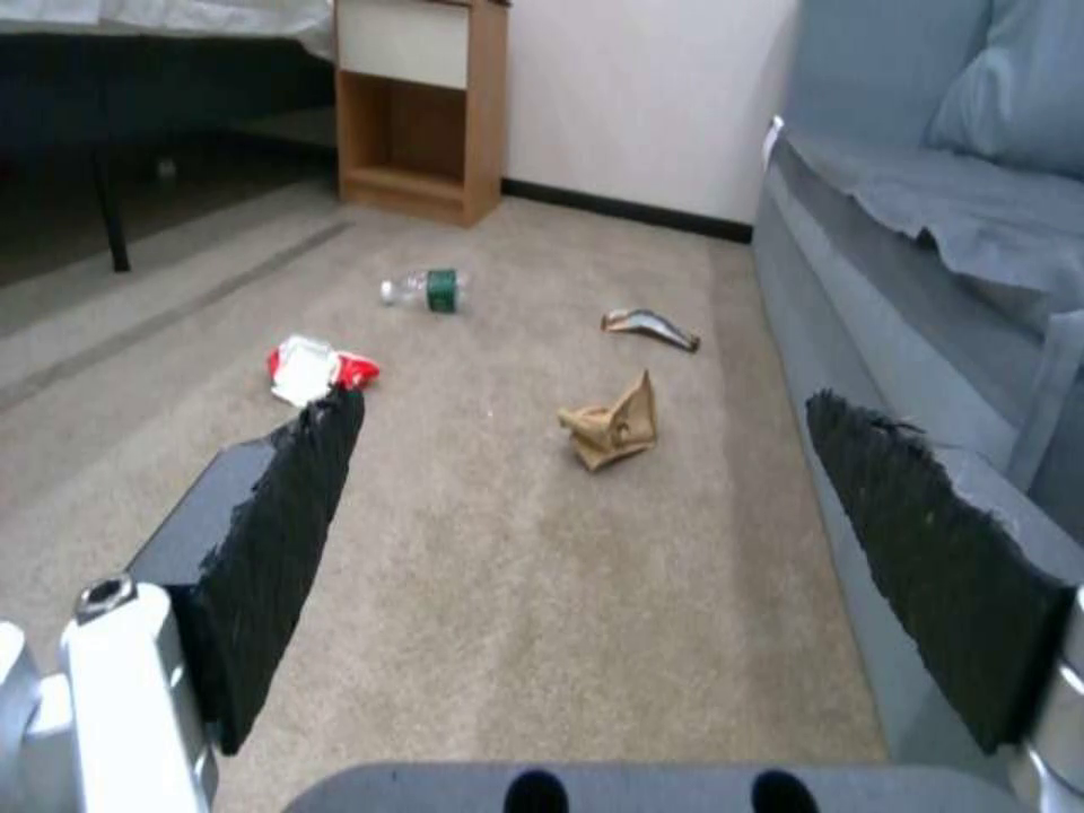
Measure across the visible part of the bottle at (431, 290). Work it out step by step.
True size ≈ 16.7 cm
Opposite edges: (381, 290), (464, 290)
Size in pixels = 464 - 381 = 83 px
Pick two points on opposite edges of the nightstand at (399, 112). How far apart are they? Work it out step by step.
True size ≈ 49.5 cm
Opposite edges: (337, 112), (505, 112)
Size in pixels = 505 - 337 = 168 px
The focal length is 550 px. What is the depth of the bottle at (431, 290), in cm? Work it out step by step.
Depth = focal length * true size / size in pixels = 550 * 16.7 / 83 = 110.7 cm
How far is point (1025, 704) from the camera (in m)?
0.08
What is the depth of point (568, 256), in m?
1.49
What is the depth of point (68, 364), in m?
0.82
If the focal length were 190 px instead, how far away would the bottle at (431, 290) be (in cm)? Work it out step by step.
Depth = focal length * true size / size in pixels = 190 * 16.7 / 83 = 38.2 cm
